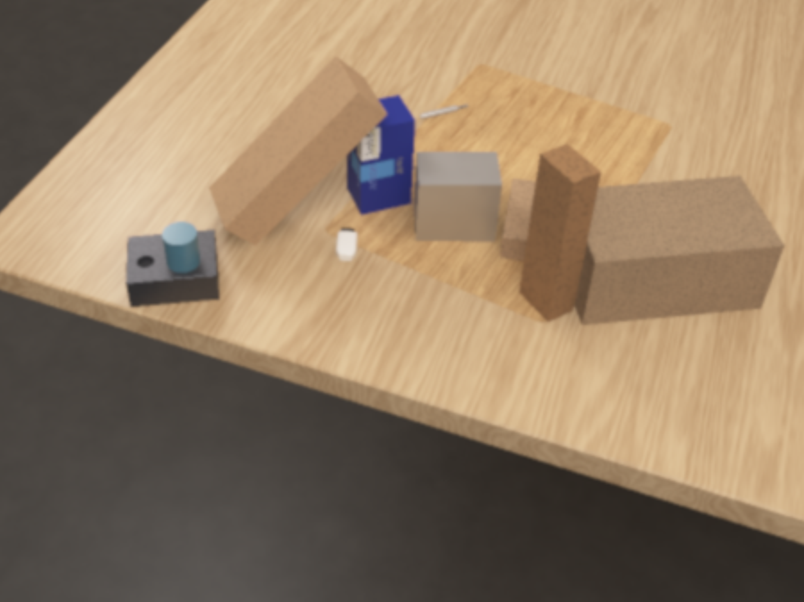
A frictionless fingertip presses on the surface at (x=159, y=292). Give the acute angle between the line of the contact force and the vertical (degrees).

90

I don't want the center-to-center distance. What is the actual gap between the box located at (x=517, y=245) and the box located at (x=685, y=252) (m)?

0.024

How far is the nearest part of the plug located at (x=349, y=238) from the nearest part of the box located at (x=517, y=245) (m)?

0.129

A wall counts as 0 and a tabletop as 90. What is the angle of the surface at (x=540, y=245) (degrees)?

0

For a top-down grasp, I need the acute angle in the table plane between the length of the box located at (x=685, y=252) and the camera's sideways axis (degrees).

9

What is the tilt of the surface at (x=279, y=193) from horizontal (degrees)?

90

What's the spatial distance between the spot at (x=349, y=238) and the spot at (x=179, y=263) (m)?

0.159

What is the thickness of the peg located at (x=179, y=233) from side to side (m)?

0.029

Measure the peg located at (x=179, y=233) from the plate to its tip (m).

0.032

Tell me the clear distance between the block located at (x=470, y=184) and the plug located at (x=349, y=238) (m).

0.053

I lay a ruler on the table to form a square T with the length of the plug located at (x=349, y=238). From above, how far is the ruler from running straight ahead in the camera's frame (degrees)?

89

